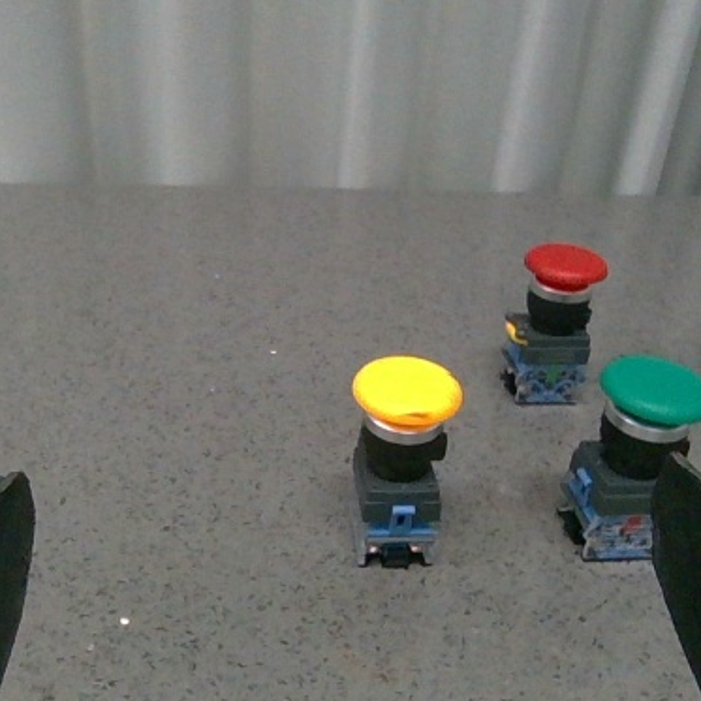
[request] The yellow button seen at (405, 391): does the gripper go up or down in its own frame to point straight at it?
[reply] down
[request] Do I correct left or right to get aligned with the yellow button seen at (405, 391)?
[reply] right
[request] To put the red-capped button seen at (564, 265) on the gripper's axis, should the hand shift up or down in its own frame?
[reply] down
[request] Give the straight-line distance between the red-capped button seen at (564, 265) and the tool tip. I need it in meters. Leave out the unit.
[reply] 0.29
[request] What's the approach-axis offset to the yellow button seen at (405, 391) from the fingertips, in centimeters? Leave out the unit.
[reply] 14
